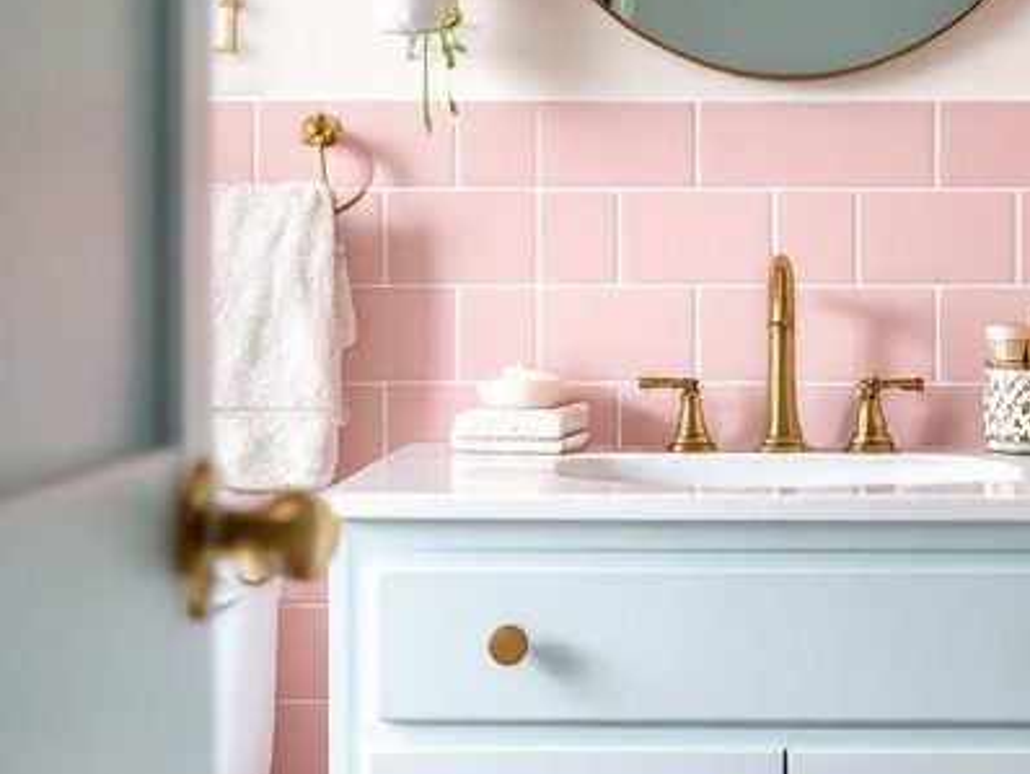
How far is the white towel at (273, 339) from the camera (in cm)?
308.6
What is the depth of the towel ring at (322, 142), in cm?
314.1
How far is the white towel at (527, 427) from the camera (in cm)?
297.3
